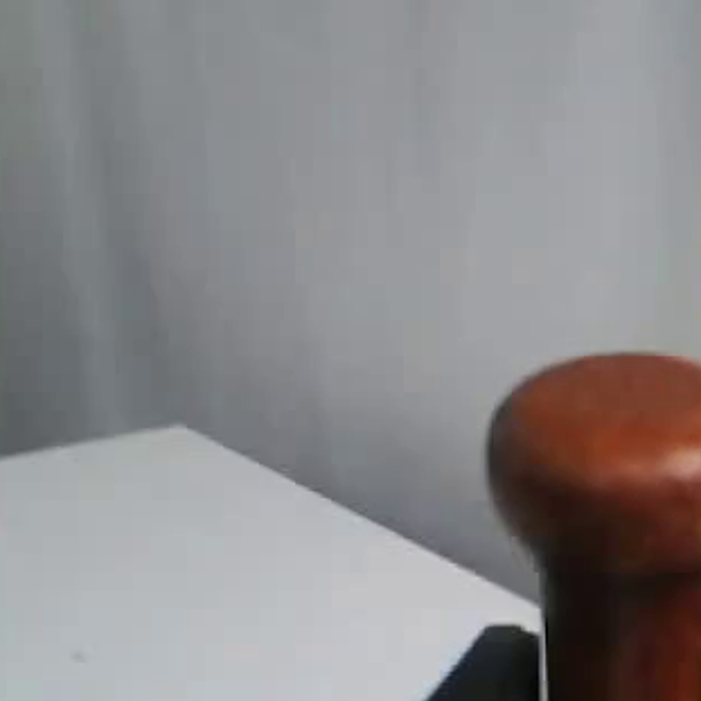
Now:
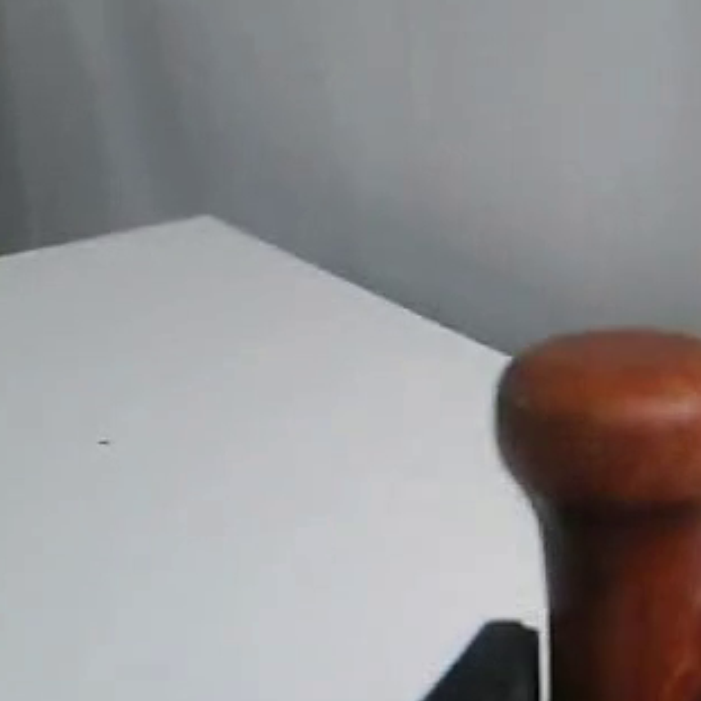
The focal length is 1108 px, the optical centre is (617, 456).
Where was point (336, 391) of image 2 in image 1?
[311, 620]
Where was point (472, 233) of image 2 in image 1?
[437, 460]
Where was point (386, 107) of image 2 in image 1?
[362, 345]
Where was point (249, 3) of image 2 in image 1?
[237, 248]
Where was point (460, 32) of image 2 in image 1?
[435, 289]
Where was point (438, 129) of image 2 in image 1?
[410, 368]
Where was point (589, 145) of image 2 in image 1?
hidden
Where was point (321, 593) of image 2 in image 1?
out of view
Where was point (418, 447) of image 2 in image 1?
[389, 679]
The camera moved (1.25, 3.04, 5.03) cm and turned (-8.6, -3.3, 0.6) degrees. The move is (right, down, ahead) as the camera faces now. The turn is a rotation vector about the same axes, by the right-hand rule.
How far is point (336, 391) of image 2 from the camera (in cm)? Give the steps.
Match in image 1: (311, 620)
Lens distortion: small
Without the rotation = (311, 620) rotated by (8.6, 3.3, -0.6) degrees = (383, 454)
Parallax in y = 454 - 391 = 63 px
Pixels from centre = 454 - 456 = -2 px
Depth = (focal length · move down - pixels from centre · move ahead) / parallax = (1108 · 3.04 - (-2) · 5.03) / 63 = (3368.32 - (-10.06)) / 63 = 3378.38 / 63 = 53.6 cm
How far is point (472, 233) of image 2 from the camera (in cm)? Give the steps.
Match in image 1: (437, 460)
Lens distortion: small
Without the rotation = (437, 460) rotated by (8.6, 3.3, -0.6) degrees = (500, 295)
Parallax in y = 295 - 233 = 62 px
Pixels from centre = 295 - 456 = -161 px
Depth = (focal length · move down - pixels from centre · move ahead) / parallax = (1108 · 3.04 - (-161) · 5.03) / 62 = (3368.32 - (-809.83)) / 62 = 4178.15 / 62 = 67.4 cm
